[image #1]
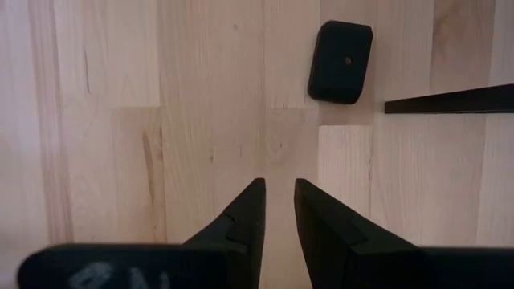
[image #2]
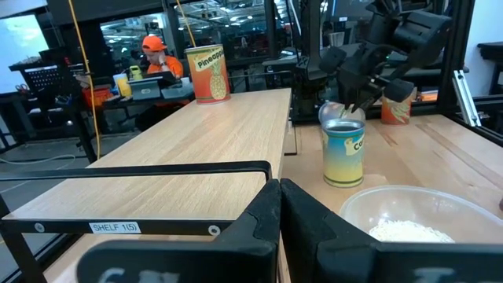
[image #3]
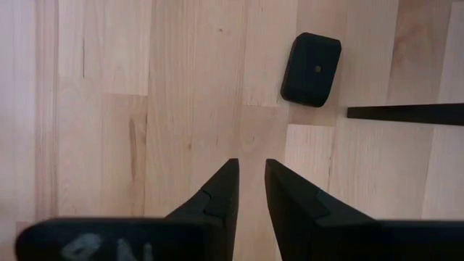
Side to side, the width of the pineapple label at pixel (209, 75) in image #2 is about 6 centimetres.
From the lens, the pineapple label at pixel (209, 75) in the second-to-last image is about 45 centimetres away.
